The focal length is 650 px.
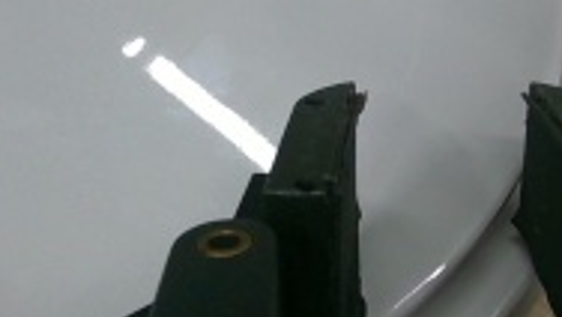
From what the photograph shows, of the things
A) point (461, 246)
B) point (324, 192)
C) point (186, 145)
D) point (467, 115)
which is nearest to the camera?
point (324, 192)

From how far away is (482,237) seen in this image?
0.093 m

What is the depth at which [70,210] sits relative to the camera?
0.137 m

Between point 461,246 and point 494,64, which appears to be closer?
point 461,246

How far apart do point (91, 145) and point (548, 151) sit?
0.102m

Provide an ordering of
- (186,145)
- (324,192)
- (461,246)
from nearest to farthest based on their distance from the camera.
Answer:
(324,192) < (461,246) < (186,145)

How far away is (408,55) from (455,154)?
37mm

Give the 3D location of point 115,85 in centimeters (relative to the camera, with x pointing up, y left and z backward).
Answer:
(1.8, 3.8, -16.1)

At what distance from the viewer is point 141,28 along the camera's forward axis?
0.558 ft

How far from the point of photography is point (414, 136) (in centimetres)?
12.0

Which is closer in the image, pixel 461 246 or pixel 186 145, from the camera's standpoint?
pixel 461 246

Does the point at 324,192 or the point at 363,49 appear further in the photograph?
the point at 363,49

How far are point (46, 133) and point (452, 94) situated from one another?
3.58 inches

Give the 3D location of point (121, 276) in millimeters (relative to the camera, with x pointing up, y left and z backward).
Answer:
(-20, 27, -122)

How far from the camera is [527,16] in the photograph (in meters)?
0.119

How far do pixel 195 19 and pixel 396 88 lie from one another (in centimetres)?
6.0

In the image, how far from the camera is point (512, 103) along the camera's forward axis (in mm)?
109

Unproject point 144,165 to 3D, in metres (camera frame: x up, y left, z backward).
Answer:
(-0.001, 0.027, -0.142)

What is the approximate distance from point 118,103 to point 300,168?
9.1 centimetres

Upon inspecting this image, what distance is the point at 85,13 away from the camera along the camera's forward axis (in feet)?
0.576

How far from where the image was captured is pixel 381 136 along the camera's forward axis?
125 millimetres

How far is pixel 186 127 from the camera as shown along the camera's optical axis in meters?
0.147

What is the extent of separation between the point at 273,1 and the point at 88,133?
0.054 metres
